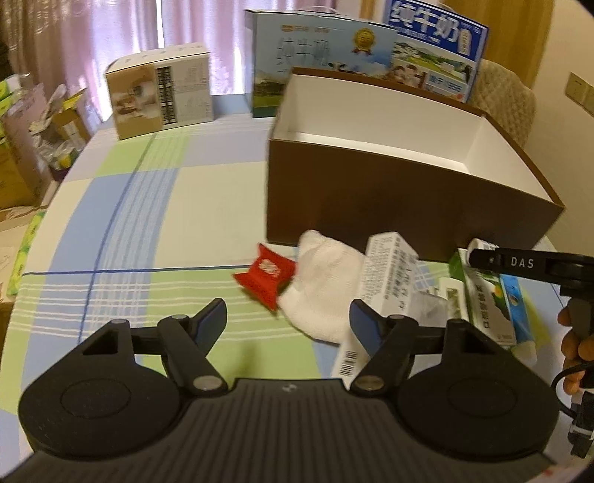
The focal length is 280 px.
- depth of point (292, 84)
- ~14.5 inches
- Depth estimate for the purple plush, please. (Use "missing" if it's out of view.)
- missing
- Range to point (332, 253)?
- ~8.2 inches
- Compare point (482, 221) with the white carton at (386, 275): which one is closer to the camera? (Use "missing" if it's out of view.)
- the white carton at (386, 275)
- Locate the white cloth and estimate the distance from the camera (inches). (Use "missing" if it's out of view.)
- (323, 286), 8.3 inches
- Which is nearer in depth, the red packet or point (308, 111)? (Use "missing" if it's out of view.)
- the red packet
- Locate the checked tablecloth with one point. (Use "missing" if it's out of view.)
- (149, 223)
